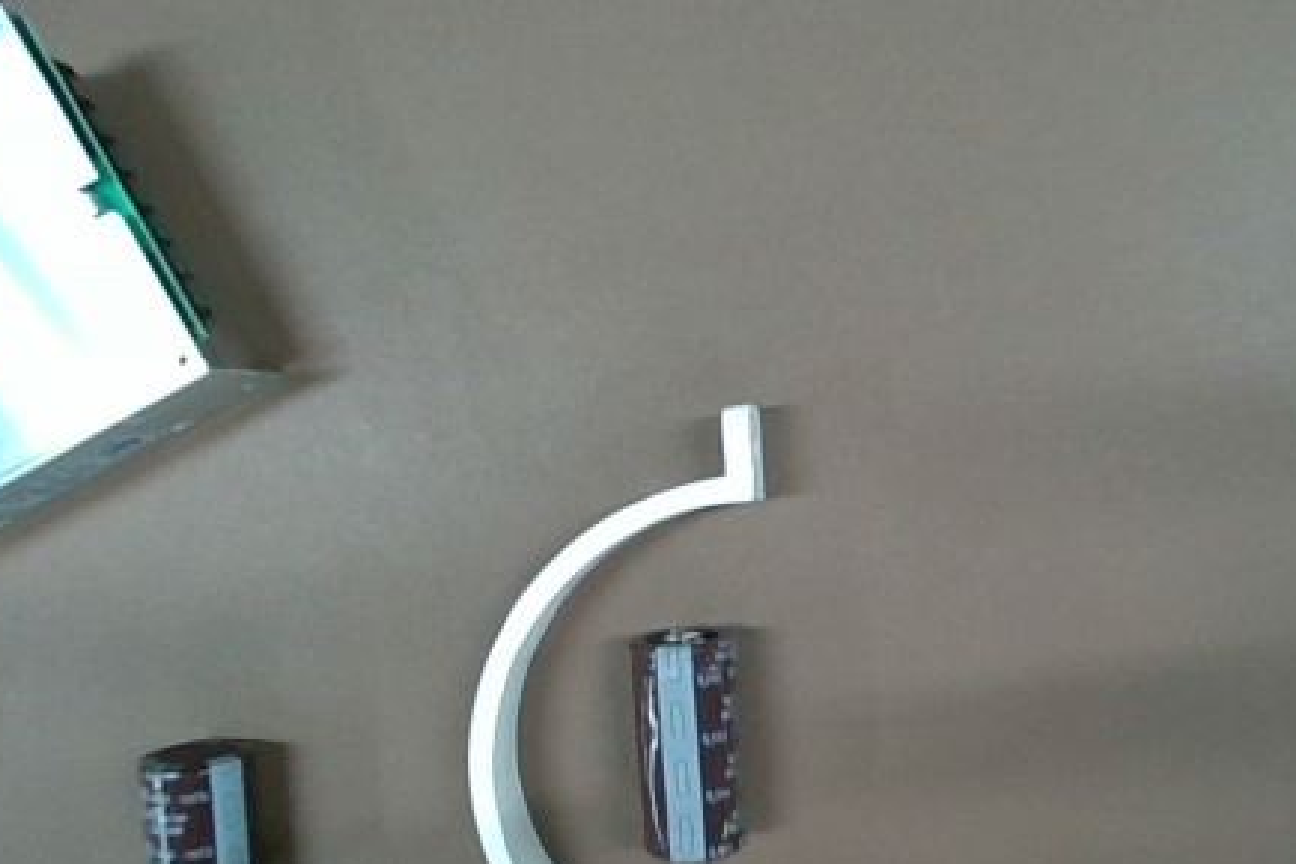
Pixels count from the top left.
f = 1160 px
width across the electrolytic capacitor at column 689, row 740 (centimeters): 2.8
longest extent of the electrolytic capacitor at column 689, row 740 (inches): 2.5
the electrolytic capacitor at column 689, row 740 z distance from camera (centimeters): 31.2
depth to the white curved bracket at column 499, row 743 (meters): 0.325
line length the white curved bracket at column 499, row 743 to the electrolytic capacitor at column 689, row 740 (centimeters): 5.7
